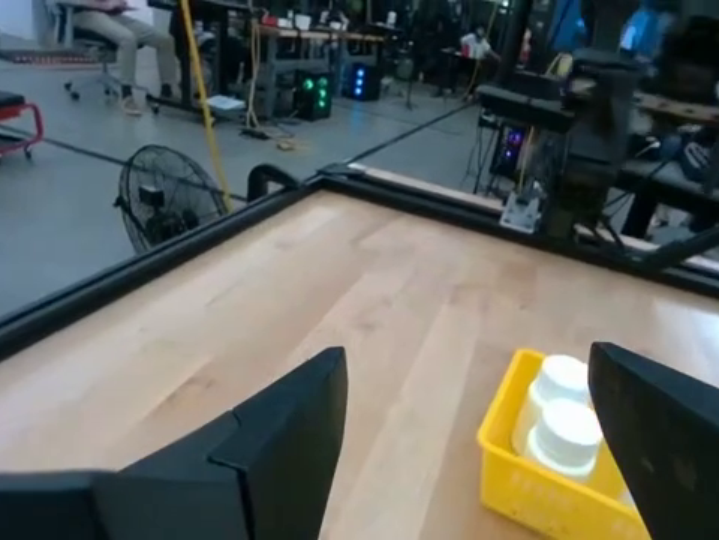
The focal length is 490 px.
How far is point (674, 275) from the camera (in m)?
0.68
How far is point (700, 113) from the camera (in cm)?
38.1
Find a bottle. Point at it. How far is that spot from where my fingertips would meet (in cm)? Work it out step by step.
Where the fingertips would meet: pixel (465, 360), depth ≈ 11.0 cm
Bottle: pixel (563, 437), depth ≈ 27.1 cm
Forward = object depth - fingertip depth = 27.1 - 11.0 = 16.1 cm
Right of the fingertips ≈ 7.0 cm
Down from the fingertips ≈ 7.2 cm
Distance = √(forward² + right² + down²) = √(16.1² + 7.0² + 7.2²) = 19.0 cm
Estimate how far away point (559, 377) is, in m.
0.31
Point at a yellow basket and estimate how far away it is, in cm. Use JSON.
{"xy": [563, 509], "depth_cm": 27.4}
